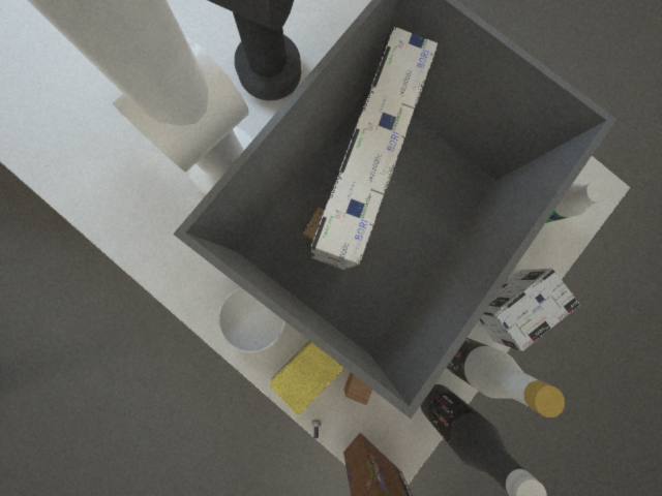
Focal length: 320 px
- How much distance separates the camera from the sponge near (304,377)? Answer in metres. Round it. Format: JSON
- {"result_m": 0.49}
- is pixel (203,270) nearer to camera compared to the bottle near (477,442)
Format: JSON
- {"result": false}
- closer one? pixel (311,147) / the box near (373,151)
Format: JSON
- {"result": "box near (373,151)"}
